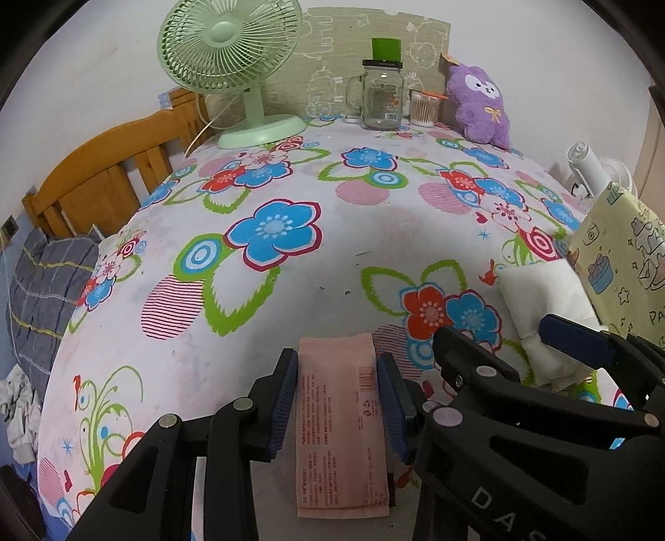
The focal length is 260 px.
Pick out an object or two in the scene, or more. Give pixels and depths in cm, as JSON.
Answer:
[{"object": "pink packet", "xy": [339, 420], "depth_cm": 10.1}, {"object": "tabletop", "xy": [291, 316], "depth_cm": 15.2}]

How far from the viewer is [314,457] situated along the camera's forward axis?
0.295ft

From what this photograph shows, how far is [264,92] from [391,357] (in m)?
0.60

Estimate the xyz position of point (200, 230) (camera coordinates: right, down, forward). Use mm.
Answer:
(-127, -57, 215)

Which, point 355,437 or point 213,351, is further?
point 213,351

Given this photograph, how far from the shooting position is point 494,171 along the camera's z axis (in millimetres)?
301

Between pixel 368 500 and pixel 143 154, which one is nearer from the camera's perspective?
pixel 368 500

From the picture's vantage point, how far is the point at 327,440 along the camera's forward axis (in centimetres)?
9.5

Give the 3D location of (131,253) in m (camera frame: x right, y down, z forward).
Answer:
(-0.212, -0.039, 0.203)

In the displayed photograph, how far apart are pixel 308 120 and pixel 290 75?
0.396 ft

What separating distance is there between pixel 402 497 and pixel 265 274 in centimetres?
16.0

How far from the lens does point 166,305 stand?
16.0 cm

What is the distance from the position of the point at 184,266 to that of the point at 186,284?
0.02m

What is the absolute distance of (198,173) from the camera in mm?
313

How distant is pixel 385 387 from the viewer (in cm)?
9.9

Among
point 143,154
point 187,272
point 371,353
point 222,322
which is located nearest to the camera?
point 371,353

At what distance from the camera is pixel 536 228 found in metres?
0.21

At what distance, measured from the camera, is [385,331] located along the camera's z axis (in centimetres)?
14.4
